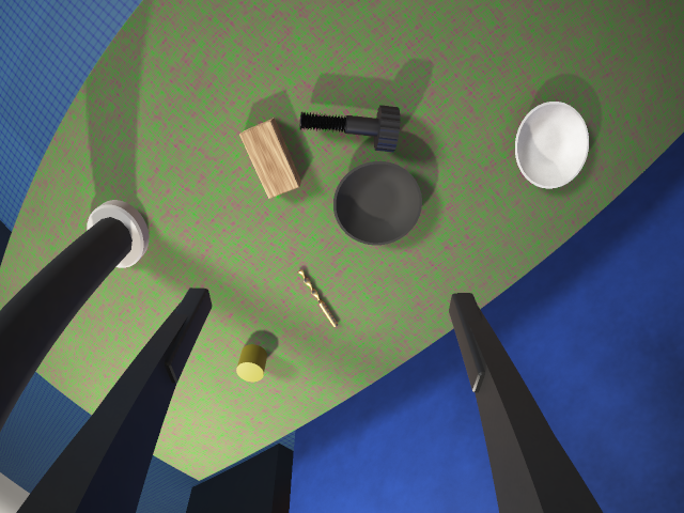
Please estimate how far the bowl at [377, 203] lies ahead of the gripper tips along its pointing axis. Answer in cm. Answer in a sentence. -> Along where the gripper points, the separation between its tips and the bowl at [377, 203] is 31.4cm.
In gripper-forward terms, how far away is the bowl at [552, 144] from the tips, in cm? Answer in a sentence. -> To be level with the bowl at [552, 144], the gripper must still advance 32.7cm.
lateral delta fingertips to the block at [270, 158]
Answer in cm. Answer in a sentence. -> In the left-right direction, the block at [270, 158] is displaced from the claw by 8.0cm left.
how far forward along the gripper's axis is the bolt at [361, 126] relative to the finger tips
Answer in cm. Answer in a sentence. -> The forward offset of the bolt at [361, 126] from the gripper's fingertips along the gripper's axis is 28.8cm.
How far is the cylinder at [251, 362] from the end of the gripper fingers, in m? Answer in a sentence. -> The cylinder at [251, 362] lies roughly 0.423m from the fingertips.
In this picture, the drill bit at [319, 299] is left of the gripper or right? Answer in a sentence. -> To center on the drill bit at [319, 299], the arm must translate left.
